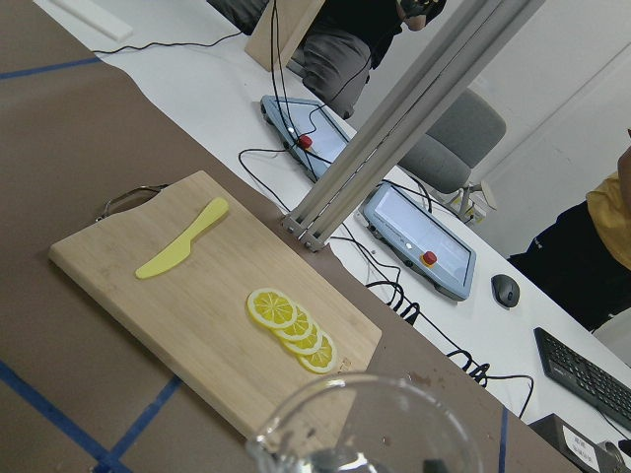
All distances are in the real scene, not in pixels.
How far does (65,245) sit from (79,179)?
0.367ft

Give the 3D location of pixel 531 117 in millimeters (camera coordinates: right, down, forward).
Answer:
(1060, -578, 2244)

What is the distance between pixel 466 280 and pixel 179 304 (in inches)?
29.40

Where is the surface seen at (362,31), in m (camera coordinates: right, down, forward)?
(0.148, -0.662, 1.479)

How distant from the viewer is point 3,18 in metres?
0.61

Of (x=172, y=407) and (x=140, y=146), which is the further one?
(x=140, y=146)

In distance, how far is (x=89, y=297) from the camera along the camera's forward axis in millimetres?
431

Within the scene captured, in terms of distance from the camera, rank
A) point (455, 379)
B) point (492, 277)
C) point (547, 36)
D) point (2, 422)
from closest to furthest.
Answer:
point (2, 422), point (455, 379), point (492, 277), point (547, 36)

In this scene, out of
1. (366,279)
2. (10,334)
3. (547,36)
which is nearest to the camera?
(10,334)

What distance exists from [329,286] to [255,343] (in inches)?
6.15

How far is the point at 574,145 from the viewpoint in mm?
2229

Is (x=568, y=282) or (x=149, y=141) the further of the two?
(x=568, y=282)

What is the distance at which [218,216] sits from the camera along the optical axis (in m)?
0.56

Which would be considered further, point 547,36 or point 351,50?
point 547,36

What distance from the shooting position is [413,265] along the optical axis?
3.198 feet

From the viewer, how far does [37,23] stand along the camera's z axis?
643 mm

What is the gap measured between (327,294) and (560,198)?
2184 millimetres

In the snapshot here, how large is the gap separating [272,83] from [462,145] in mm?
1142

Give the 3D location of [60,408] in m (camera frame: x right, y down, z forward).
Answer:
(-0.202, 0.137, 0.358)

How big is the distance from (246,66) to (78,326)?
92.7 centimetres

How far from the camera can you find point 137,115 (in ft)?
2.09

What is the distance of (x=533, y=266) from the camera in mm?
1559

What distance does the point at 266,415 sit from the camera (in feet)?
1.44
